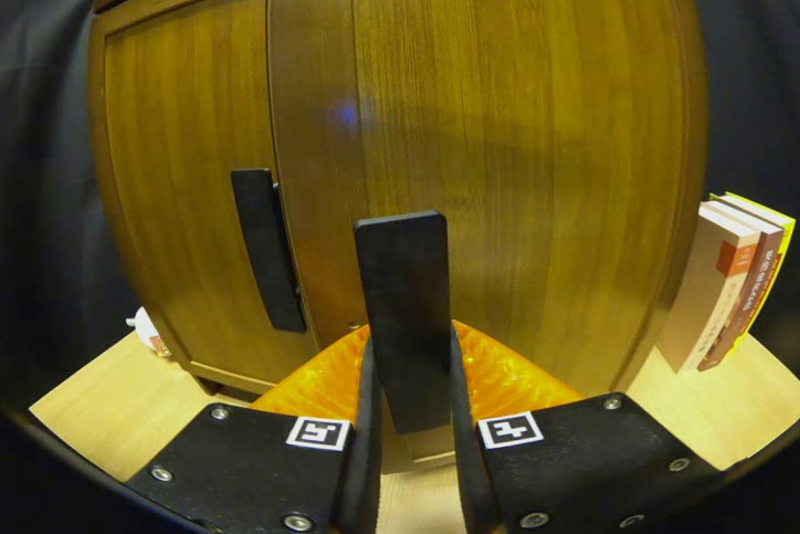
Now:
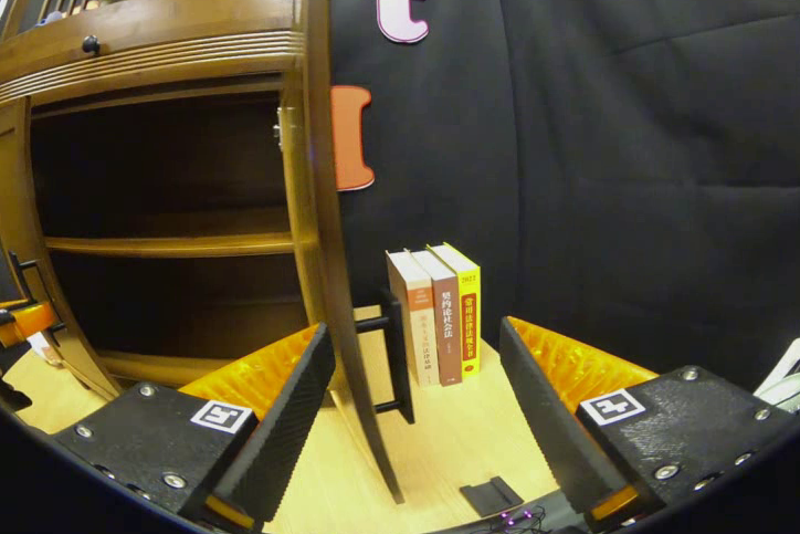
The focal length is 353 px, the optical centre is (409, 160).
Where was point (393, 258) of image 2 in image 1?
[695, 213]
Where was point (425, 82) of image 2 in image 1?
hidden
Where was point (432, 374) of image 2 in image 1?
[699, 357]
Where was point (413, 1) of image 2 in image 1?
out of view
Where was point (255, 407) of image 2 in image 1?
on the gripper
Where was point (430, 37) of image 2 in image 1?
out of view
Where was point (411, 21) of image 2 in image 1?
out of view
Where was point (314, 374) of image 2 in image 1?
on the gripper
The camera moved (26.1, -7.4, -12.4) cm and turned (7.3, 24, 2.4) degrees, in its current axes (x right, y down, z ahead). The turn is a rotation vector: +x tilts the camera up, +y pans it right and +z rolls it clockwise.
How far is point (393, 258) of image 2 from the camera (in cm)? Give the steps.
In image 1: (695, 213)
Lens distortion: too large to triangulate
Estimated depth ≈ 63.7 cm
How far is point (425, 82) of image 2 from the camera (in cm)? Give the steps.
In image 1: hidden, so can't triangulate
Estimated depth ≈ 109.1 cm
